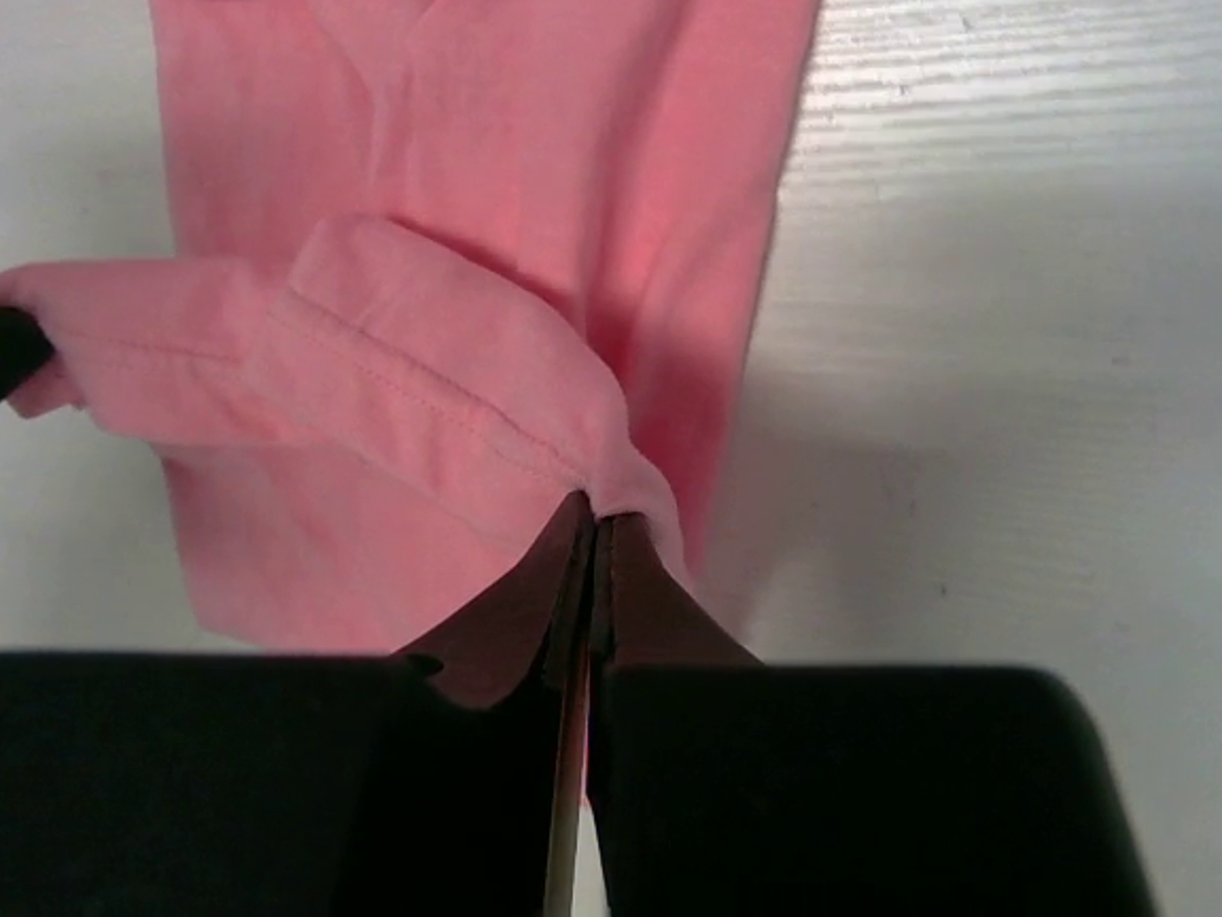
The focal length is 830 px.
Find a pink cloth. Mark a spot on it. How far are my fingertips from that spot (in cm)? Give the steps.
Where the fingertips would meet: pixel (601, 513), depth ≈ 14.9 cm
Pink cloth: pixel (478, 130), depth ≈ 20.5 cm
Ahead = object depth - fingertip depth = 20.5 - 14.9 = 5.6 cm
Right of the fingertips ≈ -3.3 cm
Down from the fingertips ≈ -8.8 cm
Straight-line distance = √(ahead² + right² + down²) = √(5.6² + (-3.3)² + (-8.8)²) = 10.9 cm
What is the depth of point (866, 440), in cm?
20.4
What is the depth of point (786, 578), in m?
0.221
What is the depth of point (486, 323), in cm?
17.9
